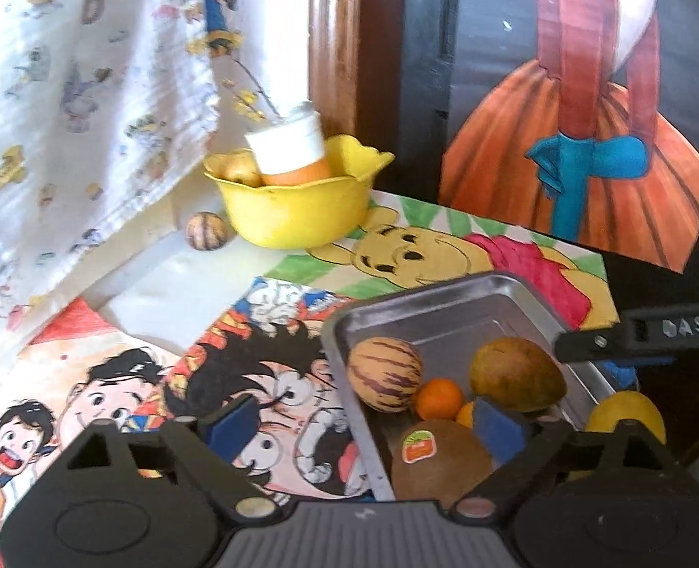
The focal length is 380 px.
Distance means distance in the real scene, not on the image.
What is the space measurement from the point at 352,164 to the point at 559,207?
447 millimetres

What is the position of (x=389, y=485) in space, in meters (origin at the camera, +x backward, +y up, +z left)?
(-0.194, -0.116, -0.023)

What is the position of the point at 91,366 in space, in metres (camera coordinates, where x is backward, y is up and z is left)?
(-0.277, -0.070, 0.237)

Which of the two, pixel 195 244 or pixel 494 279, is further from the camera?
pixel 195 244

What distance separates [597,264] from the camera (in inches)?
16.82

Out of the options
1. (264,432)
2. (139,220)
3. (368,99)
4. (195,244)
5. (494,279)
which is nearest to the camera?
(264,432)

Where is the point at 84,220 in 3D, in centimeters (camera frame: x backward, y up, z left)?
(-28.9, 6.4, 25.2)

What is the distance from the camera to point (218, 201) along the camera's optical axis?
1.589ft

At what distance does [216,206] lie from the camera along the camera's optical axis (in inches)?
18.92

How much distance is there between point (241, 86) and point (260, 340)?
307mm

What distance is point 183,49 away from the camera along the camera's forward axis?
1.059ft

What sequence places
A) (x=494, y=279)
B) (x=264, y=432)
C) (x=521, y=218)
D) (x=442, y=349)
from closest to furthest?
1. (x=264, y=432)
2. (x=442, y=349)
3. (x=494, y=279)
4. (x=521, y=218)

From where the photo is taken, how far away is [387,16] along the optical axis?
1.682 ft

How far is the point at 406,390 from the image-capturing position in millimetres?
225

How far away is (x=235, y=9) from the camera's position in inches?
15.49

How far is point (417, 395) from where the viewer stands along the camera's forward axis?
0.239 meters

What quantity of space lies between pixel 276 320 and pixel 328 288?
0.064 m

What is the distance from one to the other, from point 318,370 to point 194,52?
364 mm

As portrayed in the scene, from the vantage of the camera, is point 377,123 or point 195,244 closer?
point 195,244

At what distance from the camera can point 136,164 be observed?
32.2 centimetres

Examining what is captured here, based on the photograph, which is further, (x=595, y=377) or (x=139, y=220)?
(x=139, y=220)

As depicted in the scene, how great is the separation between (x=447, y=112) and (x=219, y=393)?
0.633m

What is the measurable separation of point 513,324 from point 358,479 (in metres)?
0.193
